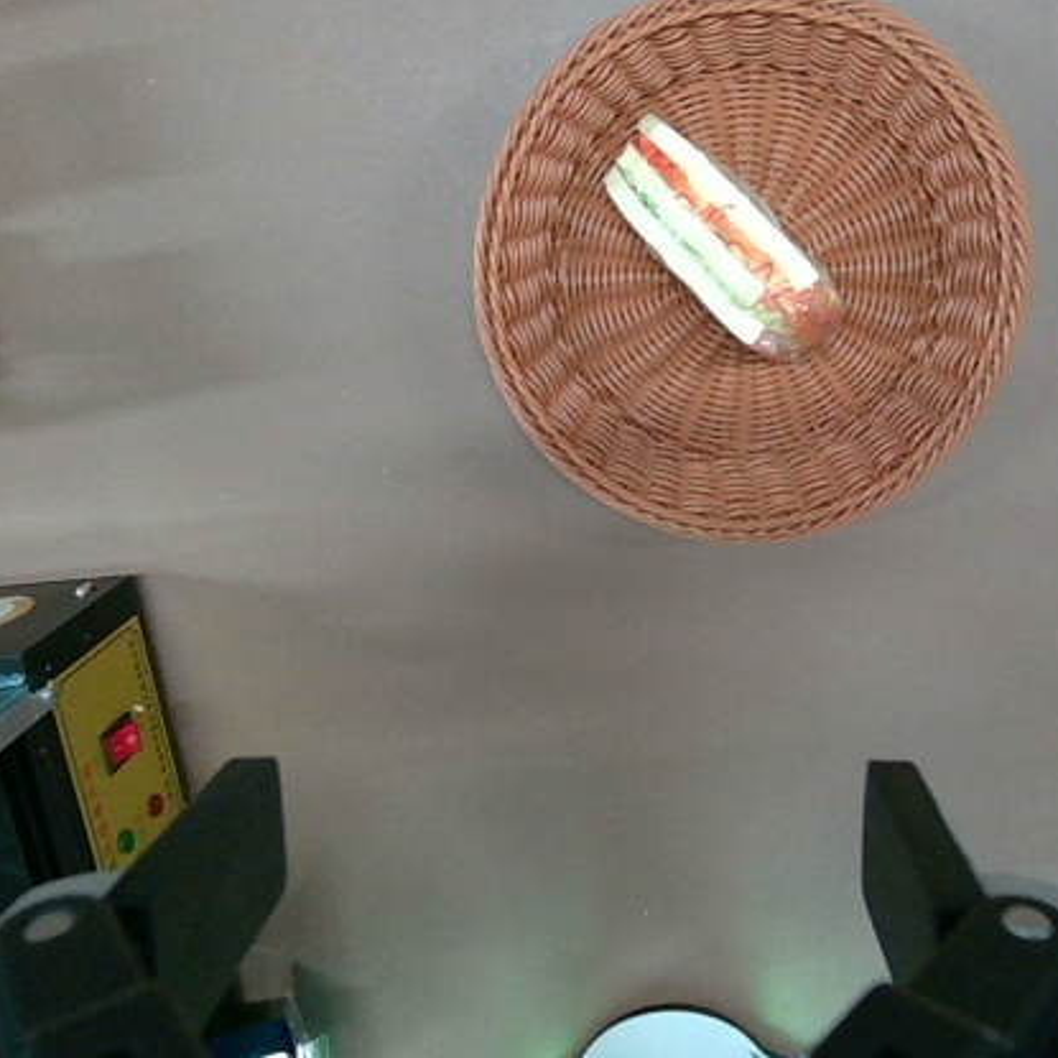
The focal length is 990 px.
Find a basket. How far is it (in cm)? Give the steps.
Pixel: (572, 383)
Edges: (475, 258), (1028, 258)
Span in the image = 1028 - 475 = 553 px
Physical span ~ 29.0 cm
Distance = focal length * physical span / span in the image = 990 * 29.0 / 553 = 51.9 cm
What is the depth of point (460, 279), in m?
0.578
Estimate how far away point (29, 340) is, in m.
0.589
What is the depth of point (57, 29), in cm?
54.6
